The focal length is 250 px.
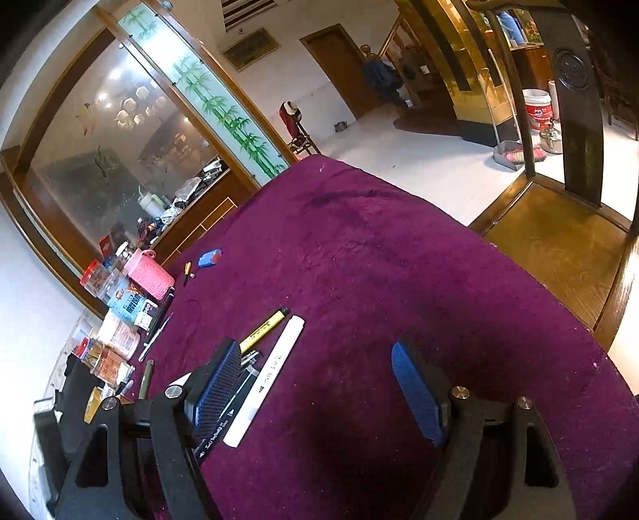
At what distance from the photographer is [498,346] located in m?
0.10

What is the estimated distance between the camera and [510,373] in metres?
0.09

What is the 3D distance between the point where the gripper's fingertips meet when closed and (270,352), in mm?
98

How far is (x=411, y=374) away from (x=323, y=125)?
4.75 metres

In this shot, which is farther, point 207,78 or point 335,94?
point 335,94

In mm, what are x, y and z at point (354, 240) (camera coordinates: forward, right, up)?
(250, 40, 37)

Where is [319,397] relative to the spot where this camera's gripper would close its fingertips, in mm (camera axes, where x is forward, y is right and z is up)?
(26, 2, -48)

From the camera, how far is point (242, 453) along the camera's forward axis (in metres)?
0.15

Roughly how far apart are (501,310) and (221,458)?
0.24 m

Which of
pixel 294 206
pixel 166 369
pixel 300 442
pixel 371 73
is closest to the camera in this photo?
pixel 300 442

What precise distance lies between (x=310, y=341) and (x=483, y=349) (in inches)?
5.15

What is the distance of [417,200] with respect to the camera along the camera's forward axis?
231 mm

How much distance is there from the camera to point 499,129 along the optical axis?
3.786 feet

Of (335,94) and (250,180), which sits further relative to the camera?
(335,94)

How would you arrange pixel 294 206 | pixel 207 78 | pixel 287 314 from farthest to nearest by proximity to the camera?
pixel 207 78 > pixel 294 206 > pixel 287 314

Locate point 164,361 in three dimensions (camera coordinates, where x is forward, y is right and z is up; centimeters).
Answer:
(33.7, -25.3, -14.3)

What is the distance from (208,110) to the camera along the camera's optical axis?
3.318 feet

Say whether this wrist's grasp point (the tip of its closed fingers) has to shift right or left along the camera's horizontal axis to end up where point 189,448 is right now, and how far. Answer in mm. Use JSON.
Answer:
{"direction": "left", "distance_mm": 36}

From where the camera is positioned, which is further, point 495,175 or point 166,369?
point 495,175

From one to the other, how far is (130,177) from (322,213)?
1.43 metres

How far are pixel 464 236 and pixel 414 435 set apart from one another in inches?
5.78

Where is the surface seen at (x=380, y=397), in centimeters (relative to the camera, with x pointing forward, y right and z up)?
(13.1, 3.9, -7.3)

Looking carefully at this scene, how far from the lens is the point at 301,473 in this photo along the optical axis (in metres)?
0.12

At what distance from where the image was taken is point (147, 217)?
123.7cm

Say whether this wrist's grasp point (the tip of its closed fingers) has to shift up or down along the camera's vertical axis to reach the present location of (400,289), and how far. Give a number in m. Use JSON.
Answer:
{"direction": "up", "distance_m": 0.027}

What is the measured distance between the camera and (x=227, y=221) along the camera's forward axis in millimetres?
654
